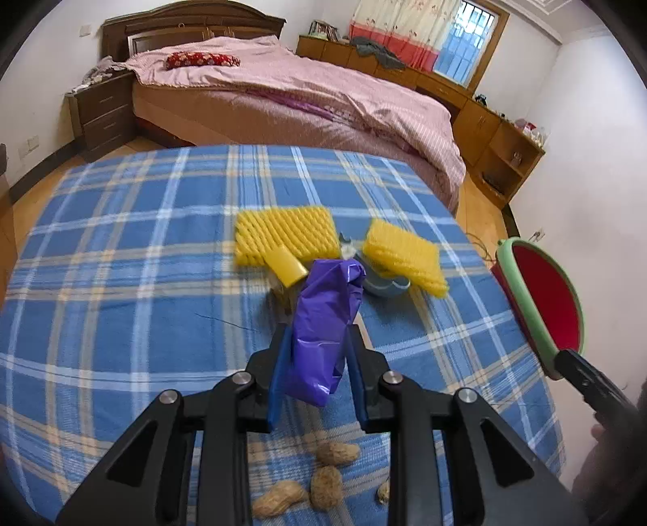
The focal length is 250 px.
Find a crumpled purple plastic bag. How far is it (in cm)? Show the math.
Pixel: (324, 324)
Edge pixels: (303, 401), (340, 259)
Apparent size = sqrt((340 - 303)^2 + (401 - 259)^2) = 147 px
Physical size ≈ 7.1 cm
Depth = focal length * physical size / apparent size = 250 * 7.1 / 147 = 12.1 cm
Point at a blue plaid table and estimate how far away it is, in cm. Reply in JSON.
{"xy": [121, 283], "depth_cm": 14.4}
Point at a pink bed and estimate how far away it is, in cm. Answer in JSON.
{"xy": [303, 101], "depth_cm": 75.5}
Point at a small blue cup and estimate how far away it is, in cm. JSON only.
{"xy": [384, 285], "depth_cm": 18.2}
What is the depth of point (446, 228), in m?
0.296
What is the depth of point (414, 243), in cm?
21.9
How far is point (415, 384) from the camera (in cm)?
7.3
